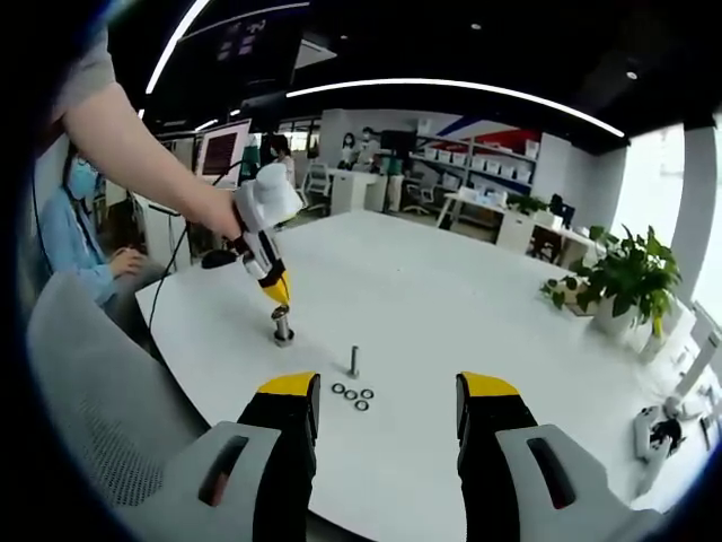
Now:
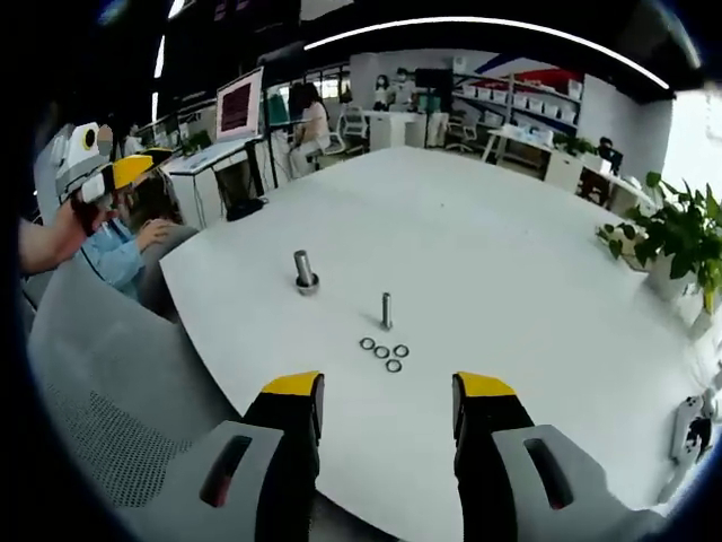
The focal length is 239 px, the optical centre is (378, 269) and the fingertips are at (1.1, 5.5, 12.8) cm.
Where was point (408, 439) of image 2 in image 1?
[381, 464]
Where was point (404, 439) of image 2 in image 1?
[377, 464]
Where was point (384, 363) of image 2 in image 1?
[354, 403]
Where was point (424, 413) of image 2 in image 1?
[393, 443]
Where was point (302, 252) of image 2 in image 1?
[282, 309]
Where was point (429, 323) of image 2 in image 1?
[391, 372]
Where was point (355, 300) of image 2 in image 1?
[327, 352]
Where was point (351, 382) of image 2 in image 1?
[327, 418]
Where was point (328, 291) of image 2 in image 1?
[302, 344]
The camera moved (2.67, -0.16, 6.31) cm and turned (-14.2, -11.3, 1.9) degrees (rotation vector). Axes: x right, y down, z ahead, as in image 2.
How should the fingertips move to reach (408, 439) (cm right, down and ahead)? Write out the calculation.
Match in image 1: (381, 464)
Lens distortion: too large to triangulate
Depth ≈ 19.2 cm
Right of the camera ≈ 3.0 cm
Down from the camera ≈ 16.9 cm
Offset = (right, down, depth) − fingertips = (3.0, 16.9, 19.2) − (1.1, 5.5, 12.8) = (1.9, 11.4, 6.4) cm
Between the fingers? no
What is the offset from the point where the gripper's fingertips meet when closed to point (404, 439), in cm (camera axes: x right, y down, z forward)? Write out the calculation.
Match in image 1: (377, 464)
Lens distortion: too large to triangulate
Depth ≈ 19.2 cm
Right of the camera ≈ 2.5 cm
Down from the camera ≈ 16.9 cm
Offset = (right, down, depth) − fingertips = (2.5, 16.9, 19.2) − (1.1, 5.5, 12.8) = (1.4, 11.4, 6.4) cm
Between the fingers? no
